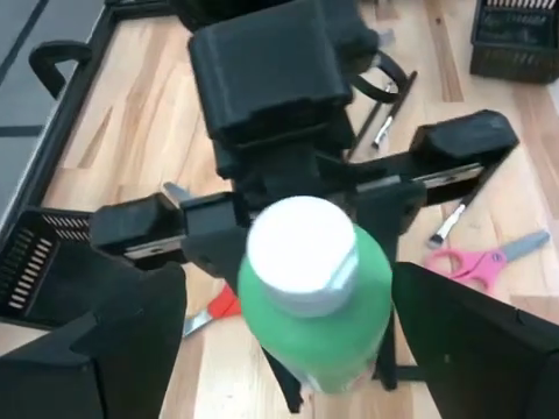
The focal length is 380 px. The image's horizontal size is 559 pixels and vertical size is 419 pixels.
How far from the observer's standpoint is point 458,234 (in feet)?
1.181

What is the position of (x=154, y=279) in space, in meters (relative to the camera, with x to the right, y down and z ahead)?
(-0.030, 0.017, 0.090)

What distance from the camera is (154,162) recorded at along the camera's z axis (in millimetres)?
447

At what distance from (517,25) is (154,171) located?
0.477 meters

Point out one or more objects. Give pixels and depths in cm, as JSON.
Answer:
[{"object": "white cap", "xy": [302, 253], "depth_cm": 8.9}]

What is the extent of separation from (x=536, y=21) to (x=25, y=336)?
0.679 metres

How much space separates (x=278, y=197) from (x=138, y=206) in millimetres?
60

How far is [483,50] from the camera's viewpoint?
42.0 centimetres

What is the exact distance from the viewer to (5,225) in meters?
0.397

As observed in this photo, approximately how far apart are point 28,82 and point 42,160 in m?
1.848

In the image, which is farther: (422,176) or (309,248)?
(422,176)

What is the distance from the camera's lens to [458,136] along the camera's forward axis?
0.151 metres

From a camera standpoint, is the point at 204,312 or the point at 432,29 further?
the point at 432,29

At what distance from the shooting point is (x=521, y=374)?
6.4cm

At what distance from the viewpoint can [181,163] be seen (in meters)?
0.441

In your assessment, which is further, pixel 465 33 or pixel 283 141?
pixel 465 33

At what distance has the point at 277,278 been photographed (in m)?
0.087

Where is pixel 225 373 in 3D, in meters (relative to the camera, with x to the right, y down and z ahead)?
(-0.047, 0.141, 0.321)
